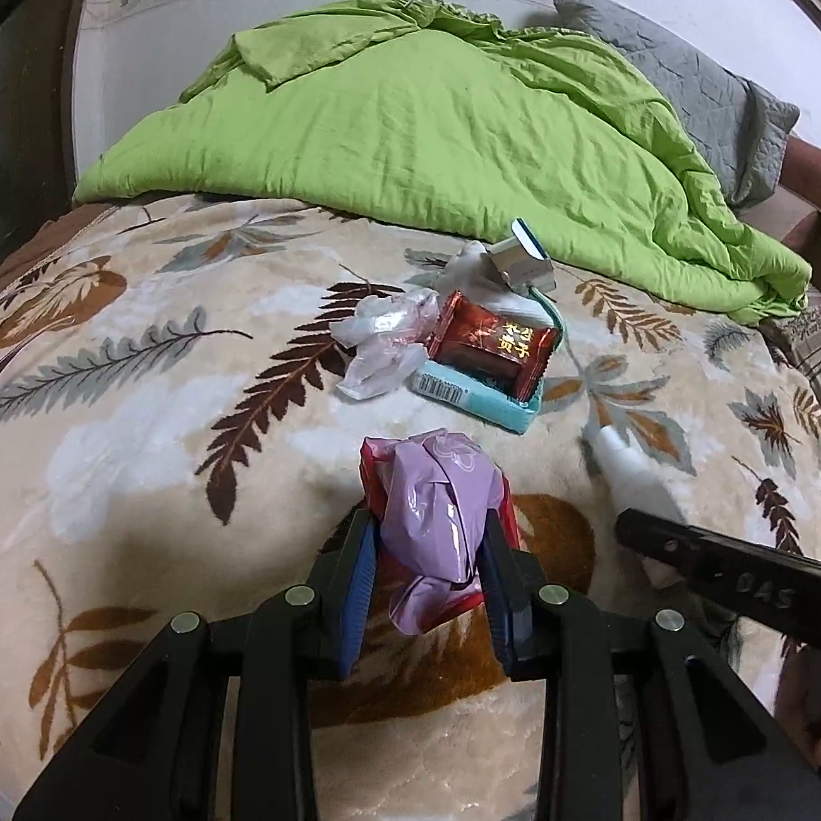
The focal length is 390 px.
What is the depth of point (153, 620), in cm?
10.6
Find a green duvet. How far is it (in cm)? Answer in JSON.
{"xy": [420, 115], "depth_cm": 39.8}
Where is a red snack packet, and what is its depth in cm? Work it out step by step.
Position in the image: (508, 354)
Endpoints: (438, 323), (544, 368)
Size in the image = √((544 - 438)² + (368 - 323)²) = 115 px
Real size ≈ 6.9 cm
Depth = focal length × real size / size in the image = 390 × 6.9 / 115 = 23.4 cm
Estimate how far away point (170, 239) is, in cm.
31.0
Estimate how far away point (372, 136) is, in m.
0.389
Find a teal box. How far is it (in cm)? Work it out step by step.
Position in the image: (434, 380)
Endpoints: (410, 385), (539, 408)
Size in the image = √((539 - 410)² + (408 - 385)²) = 131 px
Real size ≈ 7.8 cm
Depth = focal length × real size / size in the image = 390 × 7.8 / 131 = 23.2 cm
